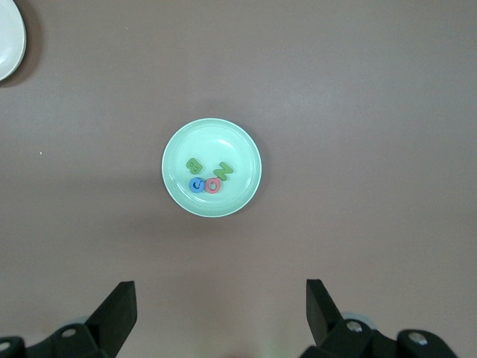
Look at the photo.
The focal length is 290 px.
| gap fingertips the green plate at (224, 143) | 44.0 cm |
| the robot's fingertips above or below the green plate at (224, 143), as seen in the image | below |
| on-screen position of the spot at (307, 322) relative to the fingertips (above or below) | below |
